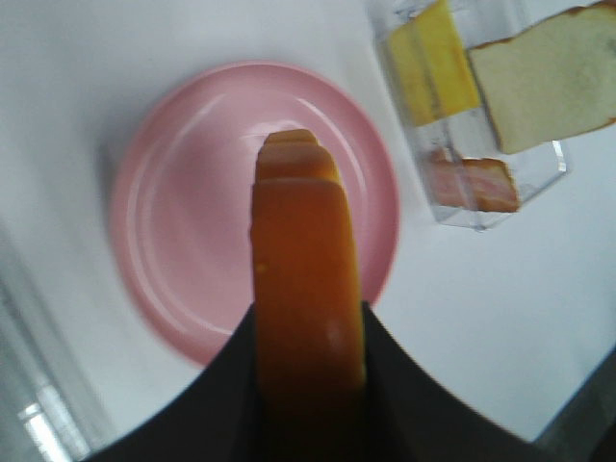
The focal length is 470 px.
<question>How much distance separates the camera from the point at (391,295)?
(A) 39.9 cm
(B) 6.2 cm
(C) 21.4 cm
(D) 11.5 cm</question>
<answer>(A)</answer>
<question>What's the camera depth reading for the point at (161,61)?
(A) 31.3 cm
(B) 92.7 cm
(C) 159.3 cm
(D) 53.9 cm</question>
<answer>(A)</answer>
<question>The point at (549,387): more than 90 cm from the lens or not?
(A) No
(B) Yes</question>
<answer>(A)</answer>
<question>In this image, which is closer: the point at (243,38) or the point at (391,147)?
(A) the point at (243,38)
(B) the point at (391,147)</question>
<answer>(A)</answer>
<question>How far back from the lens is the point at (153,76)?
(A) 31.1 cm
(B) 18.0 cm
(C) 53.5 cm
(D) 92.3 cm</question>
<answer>(A)</answer>
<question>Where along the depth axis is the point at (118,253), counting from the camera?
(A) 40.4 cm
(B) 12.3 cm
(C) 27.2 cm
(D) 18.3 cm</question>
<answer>(C)</answer>
